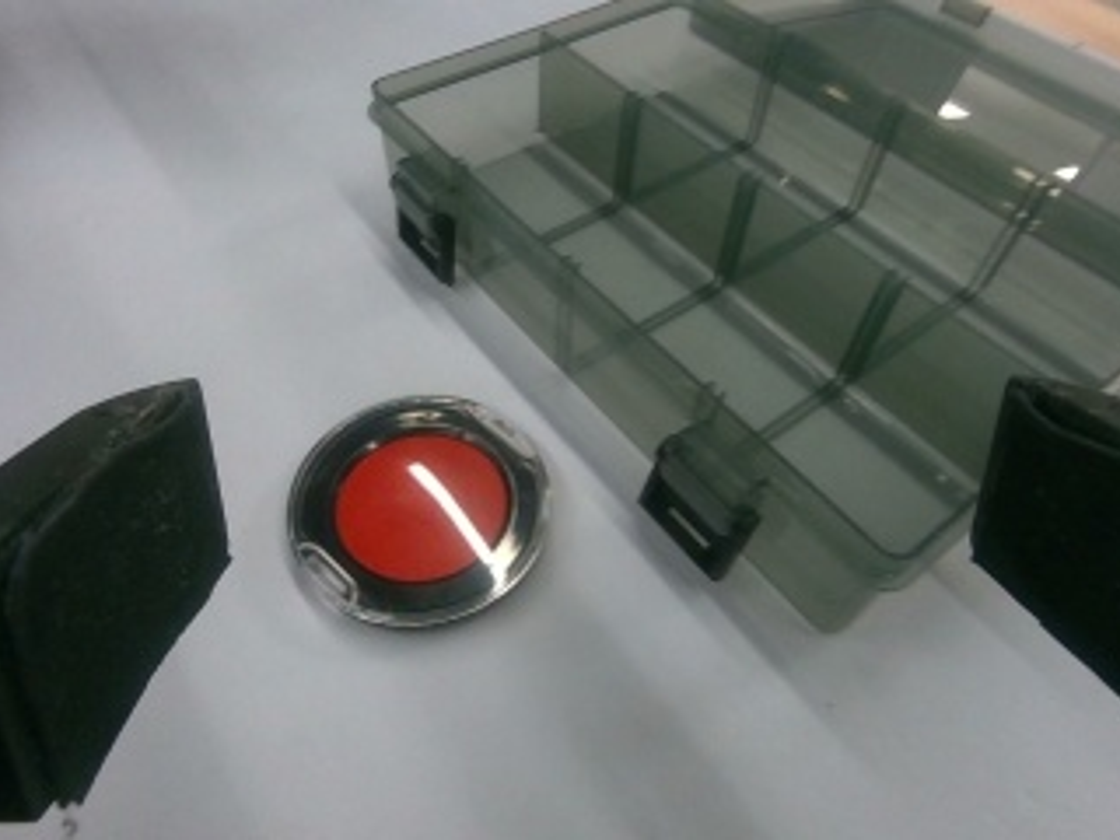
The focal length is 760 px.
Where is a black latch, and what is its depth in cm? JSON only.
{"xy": [708, 519], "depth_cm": 16.4}
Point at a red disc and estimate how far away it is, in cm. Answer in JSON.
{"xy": [421, 495], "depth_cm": 18.5}
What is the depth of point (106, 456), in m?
0.07
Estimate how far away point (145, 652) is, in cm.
7.3
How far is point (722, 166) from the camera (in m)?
0.21
